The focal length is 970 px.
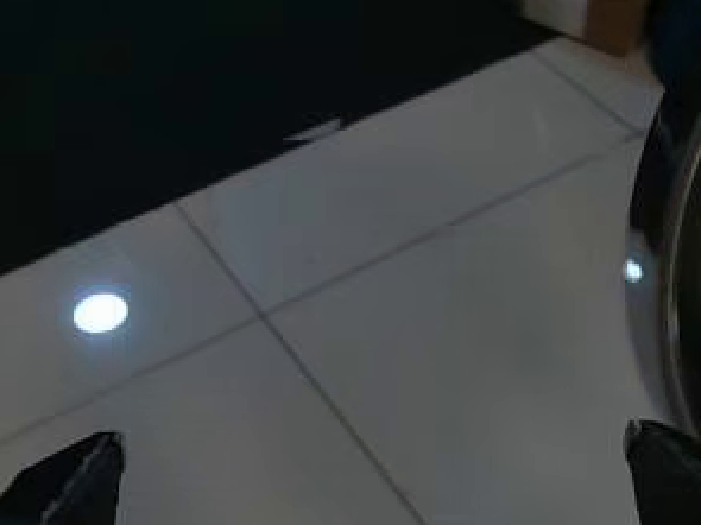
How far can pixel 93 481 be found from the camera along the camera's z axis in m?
0.098

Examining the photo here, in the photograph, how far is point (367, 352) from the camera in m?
1.017

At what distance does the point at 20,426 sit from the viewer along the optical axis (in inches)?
37.53

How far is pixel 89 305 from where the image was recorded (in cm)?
106.2

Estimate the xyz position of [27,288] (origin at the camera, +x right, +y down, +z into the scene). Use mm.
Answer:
(-366, 30, 1078)

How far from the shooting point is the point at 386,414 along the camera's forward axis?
0.968 metres

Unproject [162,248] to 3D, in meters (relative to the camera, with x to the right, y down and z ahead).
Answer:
(-0.218, -0.016, 1.117)

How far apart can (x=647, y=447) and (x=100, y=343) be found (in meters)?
0.968

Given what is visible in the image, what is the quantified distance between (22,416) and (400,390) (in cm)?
38.6

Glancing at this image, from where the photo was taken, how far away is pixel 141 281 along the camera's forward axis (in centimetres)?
108.3

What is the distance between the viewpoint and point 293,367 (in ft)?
3.297

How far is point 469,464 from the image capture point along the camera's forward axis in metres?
0.933

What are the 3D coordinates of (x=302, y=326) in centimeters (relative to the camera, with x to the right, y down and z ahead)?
(-5.2, 7.0, 104.1)

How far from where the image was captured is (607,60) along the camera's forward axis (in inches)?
52.60
